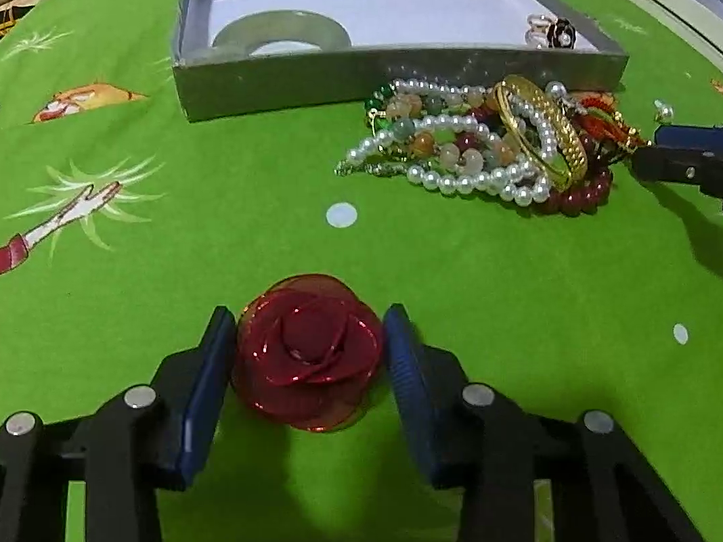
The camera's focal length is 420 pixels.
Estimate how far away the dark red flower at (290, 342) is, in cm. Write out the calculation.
Physical size ≈ 4.0 cm
Endpoints: (240, 319), (371, 380)
Size in the image = √((371 − 240)² + (380 − 319)²) = 145 px
Distance = focal length × physical size / size in the image = 420 × 4.0 / 145 = 11.6 cm
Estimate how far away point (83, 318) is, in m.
0.13
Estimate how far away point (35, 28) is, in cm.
30.7
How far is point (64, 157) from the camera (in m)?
0.19
